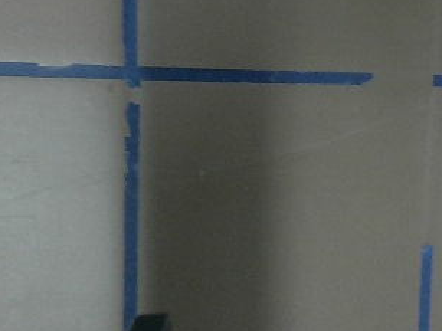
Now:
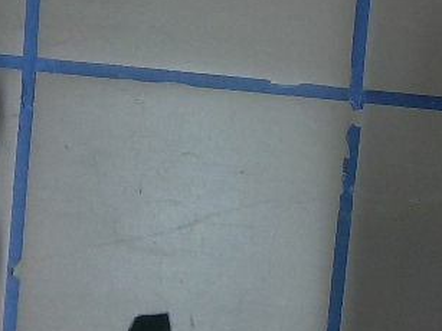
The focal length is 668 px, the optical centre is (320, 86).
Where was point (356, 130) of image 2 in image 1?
[135, 107]
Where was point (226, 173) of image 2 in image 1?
out of view
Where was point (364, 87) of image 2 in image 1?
[140, 64]
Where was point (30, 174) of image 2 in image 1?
out of view
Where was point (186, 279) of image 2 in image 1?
out of view
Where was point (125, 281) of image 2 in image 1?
out of view
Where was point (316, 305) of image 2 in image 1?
[109, 285]
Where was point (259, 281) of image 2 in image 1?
[47, 269]
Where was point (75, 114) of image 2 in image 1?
out of view
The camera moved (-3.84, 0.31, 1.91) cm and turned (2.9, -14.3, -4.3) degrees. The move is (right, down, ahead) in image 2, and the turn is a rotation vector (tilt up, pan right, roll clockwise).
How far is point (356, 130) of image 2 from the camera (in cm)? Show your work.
Same point in image 1: (135, 107)
Lens distortion: small
Without the rotation = (135, 107) rotated by (-2.9, 14.3, 4.3) degrees = (304, 132)
Disparity in x = 304 - 356 = -52 px
Pixels from centre = 304 - 320 = -16 px
Depth = (focal length × move right - pixels from centre × move ahead) / disparity = (668 × (-3.84) - (-16) × 1.91) / (-52) = (-2565.12 - (-30.56)) / (-52) = -2534.56 / (-52) = 48.7 cm
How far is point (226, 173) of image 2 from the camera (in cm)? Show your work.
Same point in image 1: out of view, so can't triangulate
Depth ≈ 48.9 cm
